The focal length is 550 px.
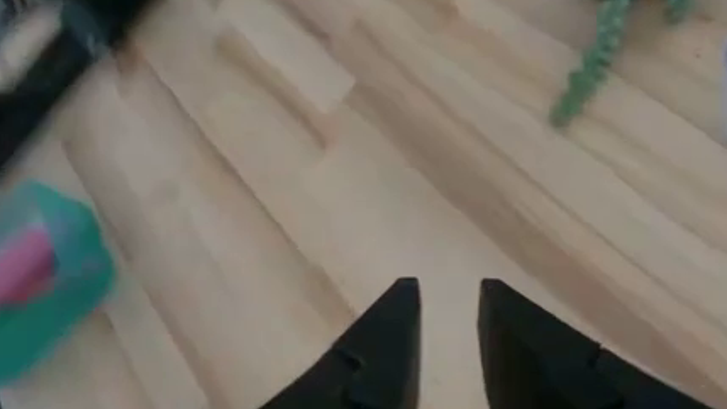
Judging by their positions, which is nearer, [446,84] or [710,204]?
[710,204]

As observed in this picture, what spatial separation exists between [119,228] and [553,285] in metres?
0.42

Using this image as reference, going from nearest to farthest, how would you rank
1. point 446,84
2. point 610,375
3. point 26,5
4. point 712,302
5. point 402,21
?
point 610,375, point 712,302, point 446,84, point 402,21, point 26,5

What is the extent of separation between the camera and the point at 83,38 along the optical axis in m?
0.63

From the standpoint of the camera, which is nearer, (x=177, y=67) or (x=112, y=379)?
(x=112, y=379)

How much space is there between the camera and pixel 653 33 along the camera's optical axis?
14.63 inches

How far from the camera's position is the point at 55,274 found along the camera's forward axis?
490 millimetres

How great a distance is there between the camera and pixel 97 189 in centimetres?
58.9

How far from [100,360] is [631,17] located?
531 mm

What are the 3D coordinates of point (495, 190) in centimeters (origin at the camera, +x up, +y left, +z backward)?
(1.0, -9.6, -39.2)

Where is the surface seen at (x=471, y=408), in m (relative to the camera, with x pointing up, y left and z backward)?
(-0.134, -0.072, -0.356)

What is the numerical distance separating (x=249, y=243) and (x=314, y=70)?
165 mm

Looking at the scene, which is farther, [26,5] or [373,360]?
[26,5]

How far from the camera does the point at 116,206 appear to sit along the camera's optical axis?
0.57 meters

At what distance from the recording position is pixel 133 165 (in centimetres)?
57.5

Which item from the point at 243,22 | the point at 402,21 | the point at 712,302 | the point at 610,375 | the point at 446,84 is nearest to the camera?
the point at 610,375

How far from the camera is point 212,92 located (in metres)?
0.55

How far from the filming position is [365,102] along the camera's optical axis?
1.528 ft

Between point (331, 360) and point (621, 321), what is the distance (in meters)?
0.31

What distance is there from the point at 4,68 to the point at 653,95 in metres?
0.76

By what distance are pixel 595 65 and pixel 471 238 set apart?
151mm

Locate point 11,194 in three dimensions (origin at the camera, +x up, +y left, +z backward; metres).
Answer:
(0.012, 0.402, -0.654)

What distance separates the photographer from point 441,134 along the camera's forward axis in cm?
42.4
